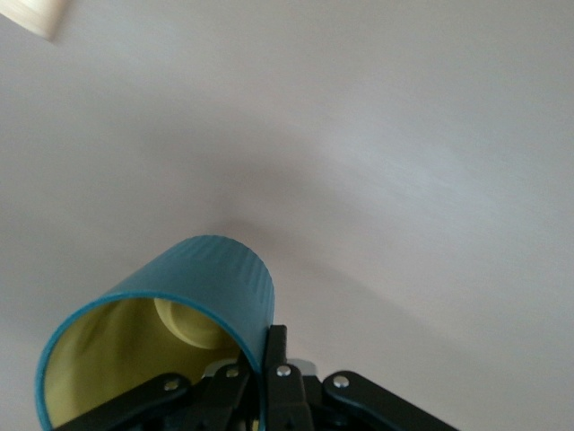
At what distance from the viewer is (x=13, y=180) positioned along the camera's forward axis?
320 millimetres

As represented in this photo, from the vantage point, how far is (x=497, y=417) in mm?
303

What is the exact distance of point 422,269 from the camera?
0.953 ft

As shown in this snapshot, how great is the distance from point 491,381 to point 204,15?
392mm

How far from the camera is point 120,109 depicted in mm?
298

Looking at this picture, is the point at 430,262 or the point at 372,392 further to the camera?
the point at 430,262

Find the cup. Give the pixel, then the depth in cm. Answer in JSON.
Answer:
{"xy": [193, 295], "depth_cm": 12.9}

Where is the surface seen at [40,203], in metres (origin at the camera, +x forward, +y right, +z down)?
(0.320, -0.232, -0.013)

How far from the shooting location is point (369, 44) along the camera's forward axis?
0.268 m

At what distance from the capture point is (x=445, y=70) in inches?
10.43

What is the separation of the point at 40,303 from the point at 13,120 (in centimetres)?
17.4

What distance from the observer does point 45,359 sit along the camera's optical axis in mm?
132

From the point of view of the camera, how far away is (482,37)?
0.848ft

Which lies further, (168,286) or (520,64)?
(520,64)

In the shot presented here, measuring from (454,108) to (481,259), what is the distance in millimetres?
124

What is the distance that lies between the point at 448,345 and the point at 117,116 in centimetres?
34.9

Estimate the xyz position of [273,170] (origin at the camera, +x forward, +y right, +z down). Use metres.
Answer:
(0.292, -0.014, -0.039)

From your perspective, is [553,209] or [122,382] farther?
[553,209]
